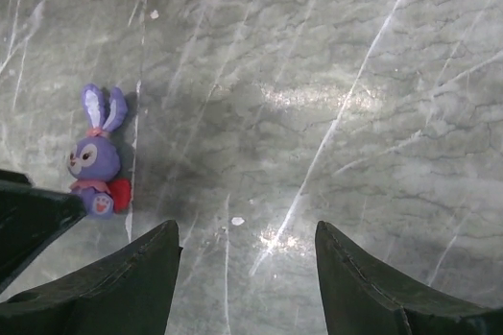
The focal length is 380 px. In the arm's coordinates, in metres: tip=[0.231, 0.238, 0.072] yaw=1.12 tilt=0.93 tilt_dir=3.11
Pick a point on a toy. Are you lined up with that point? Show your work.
Toy: pixel (93, 162)
Spot straight below the gripper: (306, 213)
Error right in the picture: about -0.130 m
Error up in the picture: about 0.028 m
Picture right, in the arm's axes = (cos(yaw), sin(yaw)) = (cos(1.12), sin(1.12)) = (0.436, 0.900)
Picture up, in the arm's axes = (-sin(yaw), cos(yaw)) = (-0.900, 0.436)
Move = error right * picture right + error up * picture up = -0.130 * (0.436, 0.900) + 0.028 * (-0.900, 0.436) = (-0.082, -0.105) m
Target = tip + move = (0.231, 0.238) + (-0.082, -0.105) = (0.149, 0.133) m
Length of the move = sqrt((-0.082)^2 + (-0.105)^2) = 0.133 m
Lined up (within 0.02 m)? 0.133 >= 0.02, so no
